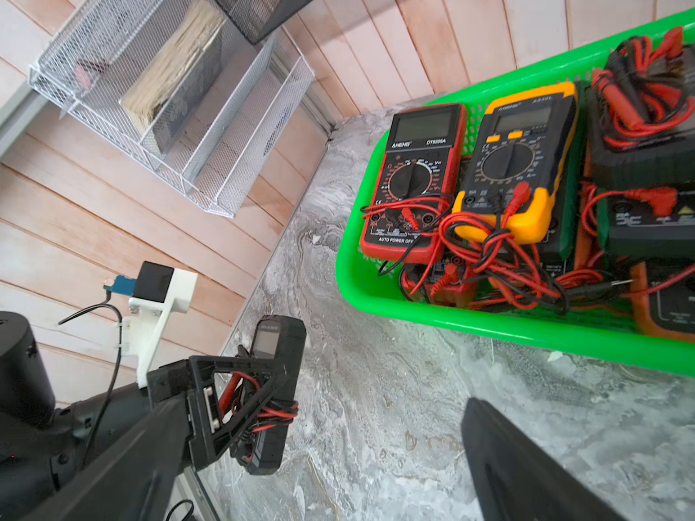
Operator: Sideways, where's the green basket near x=590, y=339 compared to the fingertips (metres)? Positive means right.
Robot: 0.162
Operator: In the end effector's frame, what displacement reaches the red multimeter near x=428, y=130 (metres)? Count right and up and forward as positive.
Robot: 0.117, 0.045, 0.309
Operator: After going 0.1 m forward, am I still short of the green basket near x=590, y=339? (yes/no)
Robot: no
